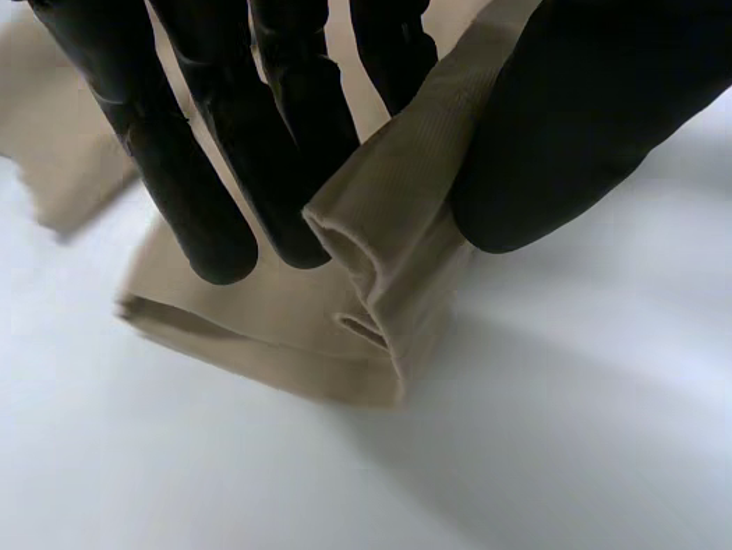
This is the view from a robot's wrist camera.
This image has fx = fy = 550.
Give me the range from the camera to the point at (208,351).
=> Maybe 255 mm.
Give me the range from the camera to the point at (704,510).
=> Maybe 170 mm.
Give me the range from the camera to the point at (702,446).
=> Maybe 177 mm.
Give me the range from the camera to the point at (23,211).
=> Maybe 366 mm.
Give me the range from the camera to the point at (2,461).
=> Maybe 273 mm.
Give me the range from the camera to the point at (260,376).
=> Maybe 241 mm.
